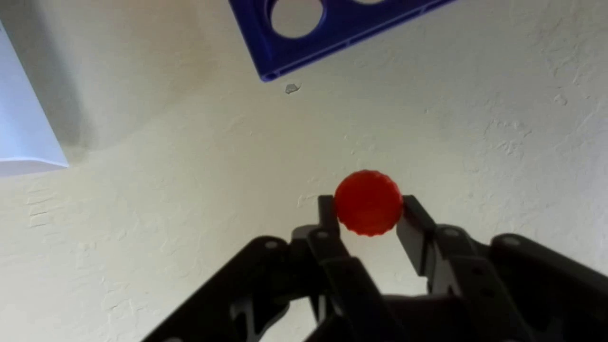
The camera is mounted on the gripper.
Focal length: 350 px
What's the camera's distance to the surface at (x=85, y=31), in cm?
35.0 cm
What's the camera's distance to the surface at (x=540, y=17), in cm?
32.6 cm
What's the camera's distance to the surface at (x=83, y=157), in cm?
36.6 cm
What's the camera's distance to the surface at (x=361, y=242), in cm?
36.2 cm
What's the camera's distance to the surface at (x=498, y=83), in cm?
33.3 cm
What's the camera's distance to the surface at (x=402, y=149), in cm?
34.5 cm
